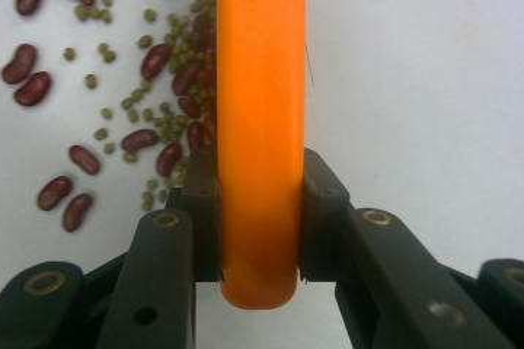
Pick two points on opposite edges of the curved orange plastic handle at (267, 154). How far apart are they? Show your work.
Physical size ≈ 2.2 cm
Edge pixels: (219, 154), (303, 154)
Apparent size = 303 − 219 = 84 px
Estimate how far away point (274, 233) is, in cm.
8.2
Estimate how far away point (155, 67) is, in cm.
13.5
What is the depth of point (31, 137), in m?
0.128
